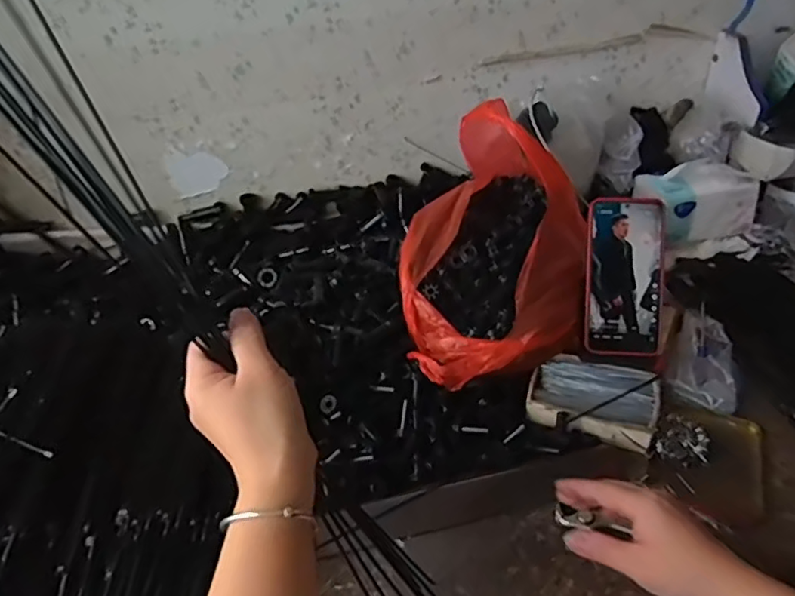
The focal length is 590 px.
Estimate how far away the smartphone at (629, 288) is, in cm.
61.9
